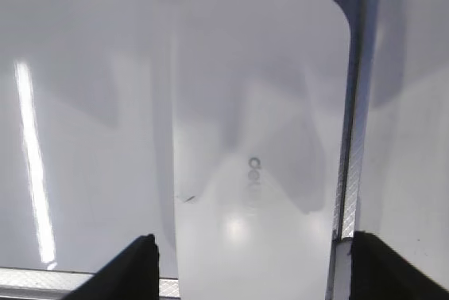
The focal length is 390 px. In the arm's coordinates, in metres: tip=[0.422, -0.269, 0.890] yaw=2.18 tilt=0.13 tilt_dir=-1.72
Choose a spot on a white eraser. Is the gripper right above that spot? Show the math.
White eraser: at (256, 155)
Where the gripper would land: (257, 217)
Error right in the image ≈ -0.001 m
Error up in the image ≈ 0.025 m
Image right, in the arm's axes = (cos(yaw), sin(yaw)) = (cos(2.18), sin(2.18)) = (-0.572, 0.820)
Image up, in the arm's axes = (-sin(yaw), cos(yaw)) = (-0.820, -0.572)
Move = error right × image right + error up × image up = -0.001 × (-0.572, 0.820) + 0.025 × (-0.820, -0.572) = (-0.020, -0.015) m
Goal = tip + move = (0.422, -0.269) + (-0.020, -0.015) = (0.402, -0.284) m
Distance to move = √((-0.020)² + (-0.015)²) = 0.025 m
Lined up (within 0.02 m)? 0.025 ≥ 0.02, so no
